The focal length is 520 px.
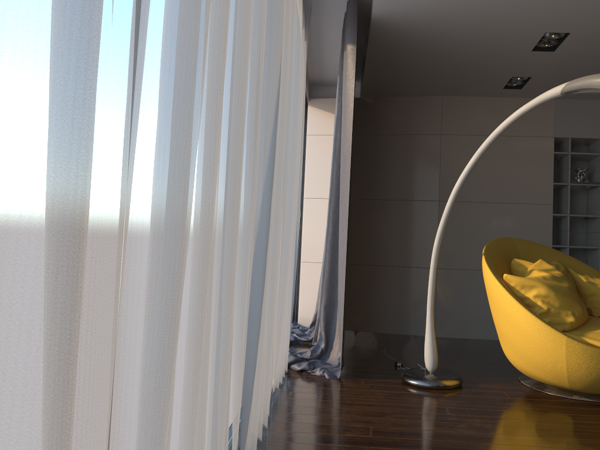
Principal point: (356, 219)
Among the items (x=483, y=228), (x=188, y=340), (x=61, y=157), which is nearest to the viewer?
(x=61, y=157)

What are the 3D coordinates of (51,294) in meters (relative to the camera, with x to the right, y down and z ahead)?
(-0.29, 0.07, 0.49)

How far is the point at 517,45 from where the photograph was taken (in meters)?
4.03

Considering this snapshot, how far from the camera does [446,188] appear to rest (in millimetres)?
5332

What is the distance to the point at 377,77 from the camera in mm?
4894

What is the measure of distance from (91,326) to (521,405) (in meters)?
2.84

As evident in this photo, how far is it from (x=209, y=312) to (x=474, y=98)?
15.4 ft

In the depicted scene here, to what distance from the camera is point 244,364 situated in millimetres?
1594

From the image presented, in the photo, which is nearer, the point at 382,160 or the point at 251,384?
the point at 251,384

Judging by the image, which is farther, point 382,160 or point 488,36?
point 382,160

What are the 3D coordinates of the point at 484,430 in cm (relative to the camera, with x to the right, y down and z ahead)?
(63, 104, 253)

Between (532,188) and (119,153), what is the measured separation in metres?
5.08

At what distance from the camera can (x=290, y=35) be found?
2709mm

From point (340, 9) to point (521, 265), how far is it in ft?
7.69

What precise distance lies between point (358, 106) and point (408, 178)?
961 mm

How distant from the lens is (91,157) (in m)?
0.51

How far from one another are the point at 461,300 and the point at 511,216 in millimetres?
1007

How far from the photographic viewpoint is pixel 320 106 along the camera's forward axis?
5663mm

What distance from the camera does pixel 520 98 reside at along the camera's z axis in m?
5.35

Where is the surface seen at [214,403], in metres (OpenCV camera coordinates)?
(-0.36, 0.46, 1.30)

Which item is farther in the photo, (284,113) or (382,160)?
(382,160)

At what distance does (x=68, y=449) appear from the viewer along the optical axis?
0.50m

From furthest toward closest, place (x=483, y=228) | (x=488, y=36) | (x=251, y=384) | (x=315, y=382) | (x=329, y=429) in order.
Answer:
(x=483, y=228) → (x=488, y=36) → (x=315, y=382) → (x=329, y=429) → (x=251, y=384)
